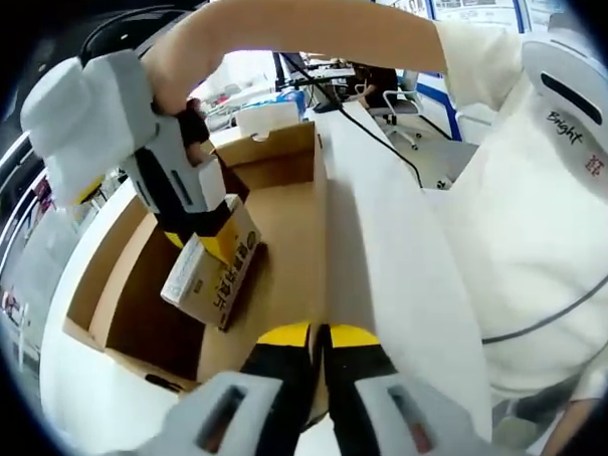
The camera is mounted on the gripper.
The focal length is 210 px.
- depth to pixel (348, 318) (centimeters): 16.5
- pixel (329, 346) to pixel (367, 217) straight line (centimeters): 18.5
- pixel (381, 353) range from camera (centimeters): 6.9
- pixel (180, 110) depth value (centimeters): 8.9
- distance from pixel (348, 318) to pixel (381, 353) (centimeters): 10.0
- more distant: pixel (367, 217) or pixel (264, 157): pixel (264, 157)
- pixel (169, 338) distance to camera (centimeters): 14.9
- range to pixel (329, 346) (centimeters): 8.0
